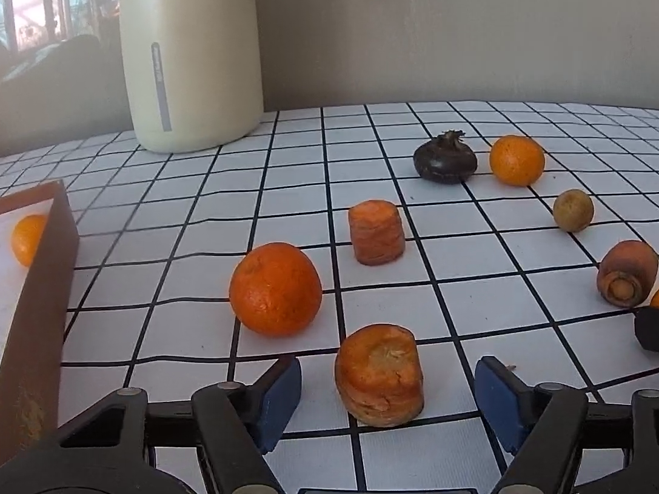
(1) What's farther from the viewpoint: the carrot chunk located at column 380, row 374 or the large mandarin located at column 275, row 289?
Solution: Comparing the large mandarin located at column 275, row 289 and the carrot chunk located at column 380, row 374, the more distant object is the large mandarin.
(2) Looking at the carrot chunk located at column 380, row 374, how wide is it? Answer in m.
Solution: The width across the carrot chunk located at column 380, row 374 works out to 0.029m.
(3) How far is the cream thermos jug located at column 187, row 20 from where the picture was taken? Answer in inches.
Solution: Measured from the camera, the cream thermos jug located at column 187, row 20 is 12.4in away.
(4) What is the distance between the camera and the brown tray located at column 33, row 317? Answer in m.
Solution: The depth of the brown tray located at column 33, row 317 is 0.146m.
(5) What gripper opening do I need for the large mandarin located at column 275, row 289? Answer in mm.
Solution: In reality, the large mandarin located at column 275, row 289 is 39mm wide.
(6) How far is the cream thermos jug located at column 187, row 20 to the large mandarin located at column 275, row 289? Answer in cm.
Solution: distance from the cream thermos jug located at column 187, row 20 to the large mandarin located at column 275, row 289 is roughly 28.1cm
